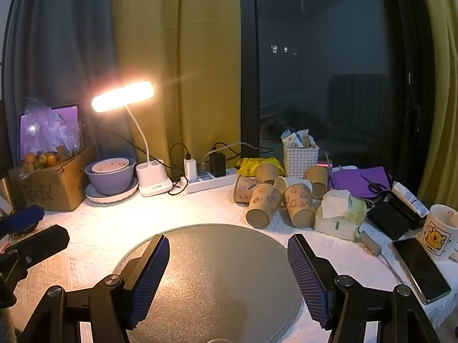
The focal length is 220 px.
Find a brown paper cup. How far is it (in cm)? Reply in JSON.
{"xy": [265, 199], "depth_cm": 45.1}
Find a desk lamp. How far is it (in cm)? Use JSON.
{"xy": [154, 182], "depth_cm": 64.3}
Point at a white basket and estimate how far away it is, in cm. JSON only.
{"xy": [298, 160], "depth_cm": 61.4}
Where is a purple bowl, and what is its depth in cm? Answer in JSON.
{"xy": [109, 183], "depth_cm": 55.1}
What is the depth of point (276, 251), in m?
0.374
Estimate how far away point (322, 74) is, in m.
0.715
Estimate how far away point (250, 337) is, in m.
0.219
